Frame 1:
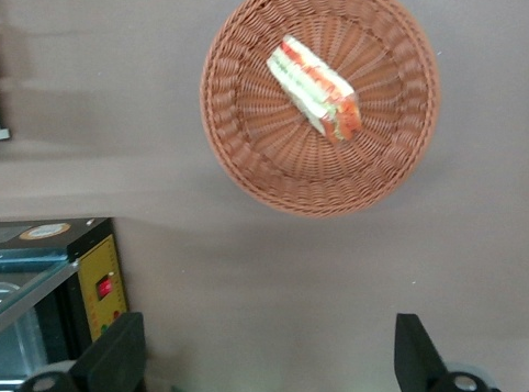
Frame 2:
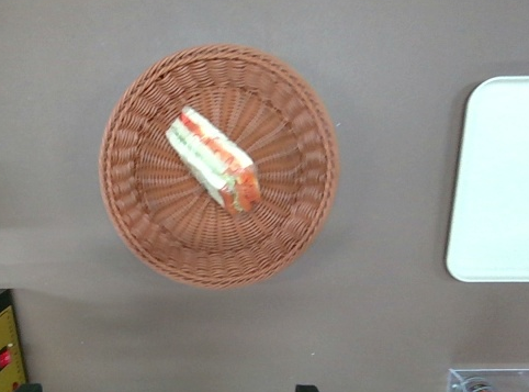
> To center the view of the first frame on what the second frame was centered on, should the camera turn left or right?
right
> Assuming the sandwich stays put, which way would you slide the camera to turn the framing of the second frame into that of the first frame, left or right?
left
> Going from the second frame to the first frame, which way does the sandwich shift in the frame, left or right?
right
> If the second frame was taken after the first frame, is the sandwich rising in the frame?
no
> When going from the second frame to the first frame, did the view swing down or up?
down
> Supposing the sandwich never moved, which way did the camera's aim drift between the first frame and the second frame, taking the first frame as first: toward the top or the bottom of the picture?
the top
